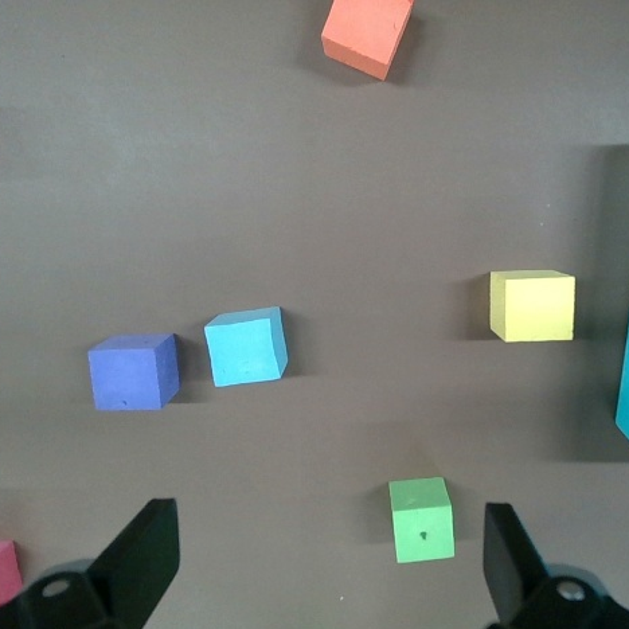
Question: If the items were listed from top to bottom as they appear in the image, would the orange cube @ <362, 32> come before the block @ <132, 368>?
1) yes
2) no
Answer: 1

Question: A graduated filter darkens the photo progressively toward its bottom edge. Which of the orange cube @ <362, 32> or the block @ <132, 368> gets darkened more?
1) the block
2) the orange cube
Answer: 1

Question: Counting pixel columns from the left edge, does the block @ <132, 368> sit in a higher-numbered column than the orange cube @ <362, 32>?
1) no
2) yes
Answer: 1

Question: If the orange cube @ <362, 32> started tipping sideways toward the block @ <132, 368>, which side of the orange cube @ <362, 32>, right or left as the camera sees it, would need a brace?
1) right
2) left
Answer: 2

